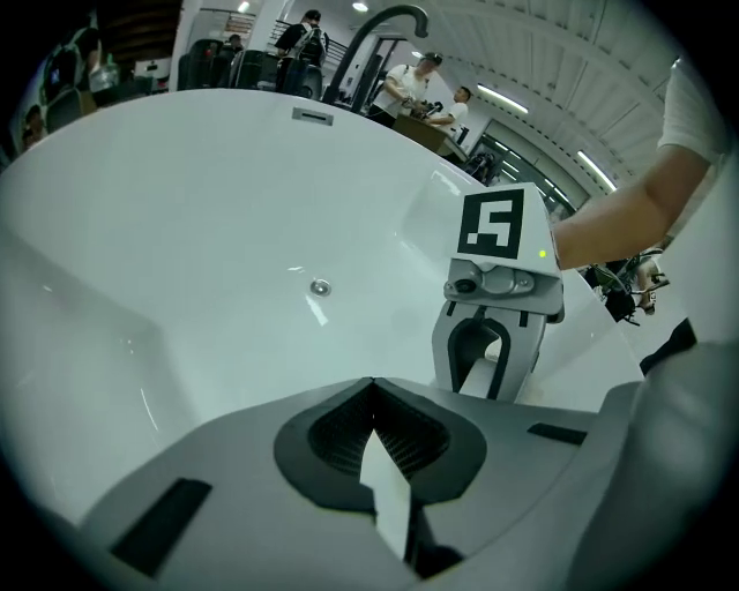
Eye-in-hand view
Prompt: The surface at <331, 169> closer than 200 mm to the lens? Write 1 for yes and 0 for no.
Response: 0

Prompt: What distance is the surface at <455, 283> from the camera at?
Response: The surface at <455, 283> sits about 146 mm away.

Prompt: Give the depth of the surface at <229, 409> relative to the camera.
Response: Roughly 266 mm from the viewpoint.

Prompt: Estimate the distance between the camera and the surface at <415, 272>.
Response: Close to 783 mm.

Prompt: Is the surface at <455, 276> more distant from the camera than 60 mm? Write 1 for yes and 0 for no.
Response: 1

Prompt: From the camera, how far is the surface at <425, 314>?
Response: About 650 mm from the camera.

